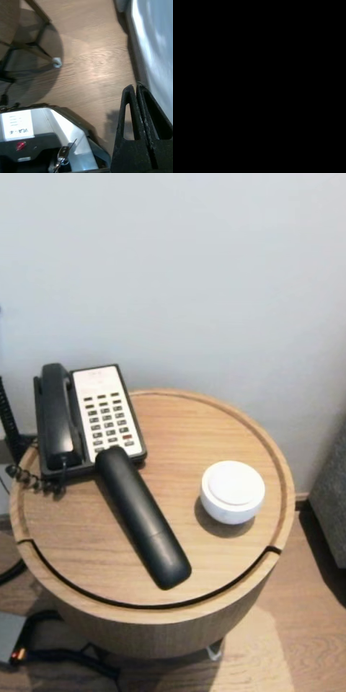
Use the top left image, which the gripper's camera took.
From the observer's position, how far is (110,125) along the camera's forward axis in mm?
835

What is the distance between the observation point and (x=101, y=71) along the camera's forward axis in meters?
0.858

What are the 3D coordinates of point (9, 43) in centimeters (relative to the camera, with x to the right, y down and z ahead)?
(-18.6, -10.5, 40.6)

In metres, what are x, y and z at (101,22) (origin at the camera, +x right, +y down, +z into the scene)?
(0.090, -0.359, 0.872)

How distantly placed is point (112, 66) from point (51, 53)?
1.136 feet

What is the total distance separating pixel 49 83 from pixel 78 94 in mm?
170

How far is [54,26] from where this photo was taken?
0.904m

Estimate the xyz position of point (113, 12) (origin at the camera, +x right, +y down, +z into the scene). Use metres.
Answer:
(0.155, -0.420, 0.867)

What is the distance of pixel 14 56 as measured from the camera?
916 millimetres

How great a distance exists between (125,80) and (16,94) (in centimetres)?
60.1

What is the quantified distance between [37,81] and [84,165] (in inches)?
20.11

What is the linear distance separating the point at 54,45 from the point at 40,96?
11.62 inches

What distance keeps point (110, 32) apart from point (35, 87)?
1.691 feet

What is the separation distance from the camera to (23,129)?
640 millimetres

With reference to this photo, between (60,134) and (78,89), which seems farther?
(78,89)

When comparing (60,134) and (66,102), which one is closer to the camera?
(60,134)

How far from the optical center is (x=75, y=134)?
0.615 metres

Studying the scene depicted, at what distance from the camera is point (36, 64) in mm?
900

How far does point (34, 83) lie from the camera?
2.934 feet

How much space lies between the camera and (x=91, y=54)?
869mm
